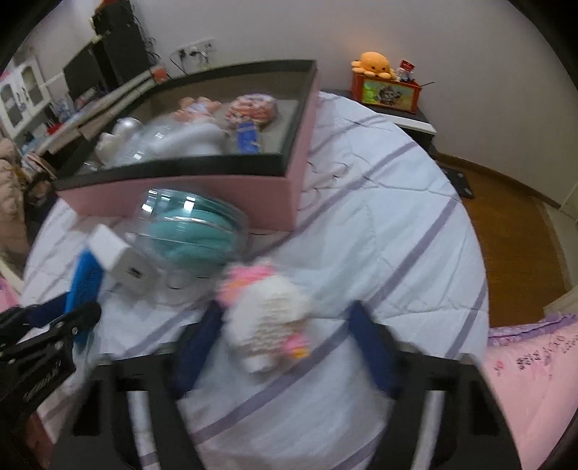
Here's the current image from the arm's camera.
Give the depth of the spot at (x=164, y=141) relative to the camera. Report lengths in millimetres.
124 millimetres
How far away from the viewer does the spot at (x=207, y=248) sit (millimetres)?
111 millimetres
Determine whether the spot at (x=258, y=435) or the spot at (x=388, y=274) is closer to the camera.
the spot at (x=258, y=435)
What is the Euclidean distance between the spot at (x=258, y=435) and the spot at (x=382, y=300) (millimetres)?
99 millimetres
What's the camera depth reading for the spot at (x=314, y=126) (millimetres)?
207 millimetres
how far away is the spot at (x=382, y=300) from the camera in this shot
Report lengths in millimetres.
113 millimetres
Where along the depth axis is the spot at (x=402, y=323), counting from the camera (millimetres)?
106 millimetres
